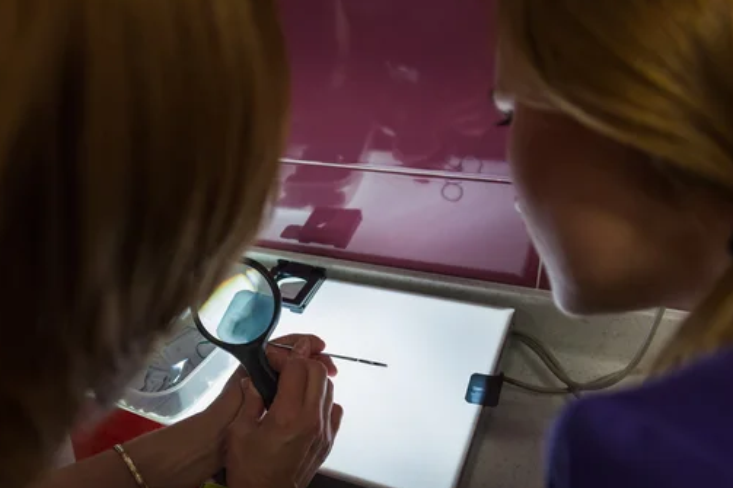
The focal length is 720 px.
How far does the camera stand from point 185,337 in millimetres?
943

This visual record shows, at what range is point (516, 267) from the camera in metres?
0.97

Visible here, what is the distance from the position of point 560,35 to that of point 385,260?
0.64 meters

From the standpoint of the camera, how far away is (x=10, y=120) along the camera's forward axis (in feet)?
0.84

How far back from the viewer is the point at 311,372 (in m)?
0.78

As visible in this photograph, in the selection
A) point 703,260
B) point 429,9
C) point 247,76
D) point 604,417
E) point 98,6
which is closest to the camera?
point 98,6

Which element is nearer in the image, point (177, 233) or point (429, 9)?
point (177, 233)

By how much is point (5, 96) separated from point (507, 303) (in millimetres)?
814

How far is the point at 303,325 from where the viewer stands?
0.98m

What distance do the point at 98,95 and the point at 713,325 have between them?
45 cm

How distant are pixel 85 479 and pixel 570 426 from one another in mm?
542

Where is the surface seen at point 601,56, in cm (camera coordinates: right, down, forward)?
(14, -11, 44)

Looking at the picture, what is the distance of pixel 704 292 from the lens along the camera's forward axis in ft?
1.78

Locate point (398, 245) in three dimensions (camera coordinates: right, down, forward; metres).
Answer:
(0.05, 0.00, 1.04)

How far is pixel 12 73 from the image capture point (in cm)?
25

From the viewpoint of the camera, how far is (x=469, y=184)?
35.7 inches

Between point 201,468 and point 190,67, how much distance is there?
592 mm

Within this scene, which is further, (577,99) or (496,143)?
(496,143)

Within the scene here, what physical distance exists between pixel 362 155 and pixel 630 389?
0.59 metres

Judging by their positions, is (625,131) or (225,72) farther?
(625,131)

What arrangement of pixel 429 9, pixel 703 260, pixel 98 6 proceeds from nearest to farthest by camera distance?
pixel 98 6, pixel 703 260, pixel 429 9

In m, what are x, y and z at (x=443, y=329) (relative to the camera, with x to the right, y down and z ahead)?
(0.10, 0.11, 0.94)

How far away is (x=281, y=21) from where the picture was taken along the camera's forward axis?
1.14ft
